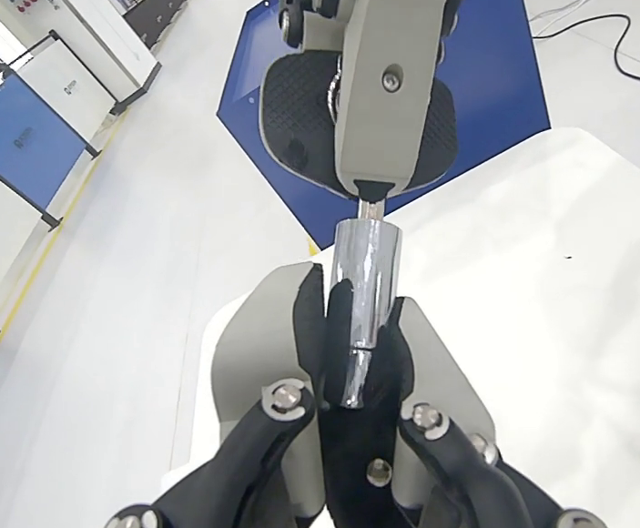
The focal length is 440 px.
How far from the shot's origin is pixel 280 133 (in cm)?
12.9

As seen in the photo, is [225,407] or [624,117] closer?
[225,407]

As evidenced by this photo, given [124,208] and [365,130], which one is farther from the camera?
[124,208]

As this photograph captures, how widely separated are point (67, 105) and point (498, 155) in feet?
18.752

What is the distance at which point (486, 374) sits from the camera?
383 mm

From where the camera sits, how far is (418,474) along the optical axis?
7.9 cm

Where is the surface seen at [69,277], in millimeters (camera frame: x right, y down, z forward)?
(-1689, 91, 3060)

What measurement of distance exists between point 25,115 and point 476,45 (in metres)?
5.063

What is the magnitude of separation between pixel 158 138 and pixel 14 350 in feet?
7.468

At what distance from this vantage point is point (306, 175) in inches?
5.11

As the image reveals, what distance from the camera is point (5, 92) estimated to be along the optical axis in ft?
14.232

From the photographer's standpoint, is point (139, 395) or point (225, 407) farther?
point (139, 395)

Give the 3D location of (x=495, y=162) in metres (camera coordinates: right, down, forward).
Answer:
(0.239, -0.139, 0.588)

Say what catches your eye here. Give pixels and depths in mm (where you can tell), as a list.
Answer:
- black cable [360,501]
- key [370,209]: 120 mm

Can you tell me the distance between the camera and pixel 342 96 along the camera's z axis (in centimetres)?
11.8

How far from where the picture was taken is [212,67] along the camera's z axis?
5026 millimetres

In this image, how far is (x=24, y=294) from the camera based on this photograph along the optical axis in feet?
11.049

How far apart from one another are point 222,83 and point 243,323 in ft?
15.203
